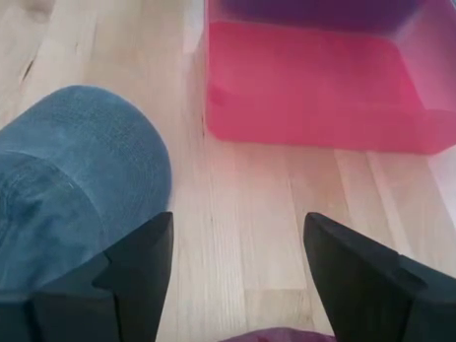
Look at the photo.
Query: how far forward along the tool axis is the grey hat near <14, 207> relative to the finger tips
Use meters. Answer in JSON.
Result: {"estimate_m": 0.072}
Query: By how much, and which way, is the grey hat near <14, 207> off to the side of the gripper? Use meters. Answer in JSON. Count right as positive.
Result: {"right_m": -0.123}
